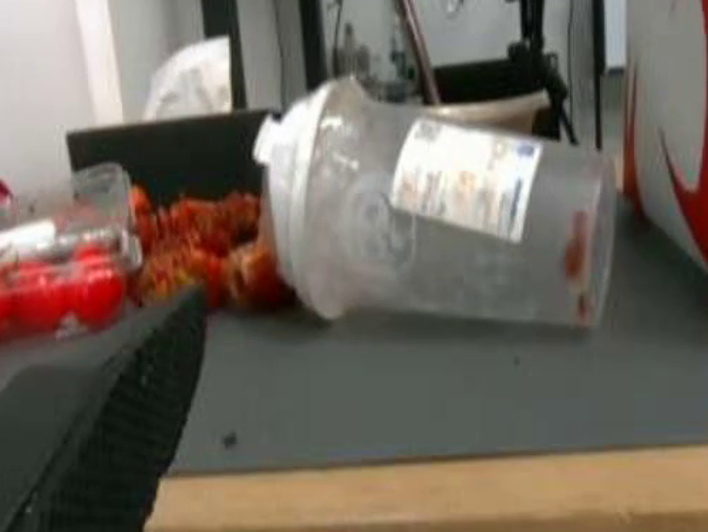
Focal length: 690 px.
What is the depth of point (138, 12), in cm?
92.8
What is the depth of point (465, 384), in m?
0.27
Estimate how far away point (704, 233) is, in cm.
31.7
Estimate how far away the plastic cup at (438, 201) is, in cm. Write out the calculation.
Actual size ≈ 16.1 cm
Edge pixels: (266, 197), (614, 207)
Size in the image = √((614 - 266)² + (207 - 197)²) = 348 px
Depth = focal length × actual size / size in the image = 690 × 16.1 / 348 = 31.9 cm
